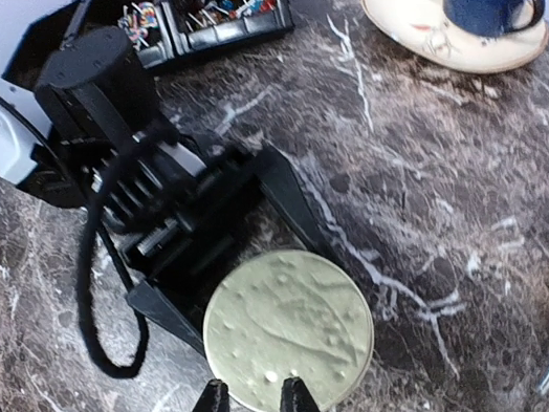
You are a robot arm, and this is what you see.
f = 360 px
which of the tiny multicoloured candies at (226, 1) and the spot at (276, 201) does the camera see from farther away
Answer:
the tiny multicoloured candies at (226, 1)
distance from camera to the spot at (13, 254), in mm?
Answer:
~312 millimeters
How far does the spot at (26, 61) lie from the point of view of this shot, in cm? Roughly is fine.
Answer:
~40 centimeters
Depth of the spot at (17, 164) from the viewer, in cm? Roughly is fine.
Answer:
~22 centimeters
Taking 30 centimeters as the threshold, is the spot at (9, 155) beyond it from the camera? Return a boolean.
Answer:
false
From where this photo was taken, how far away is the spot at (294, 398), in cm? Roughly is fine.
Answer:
~8 centimeters
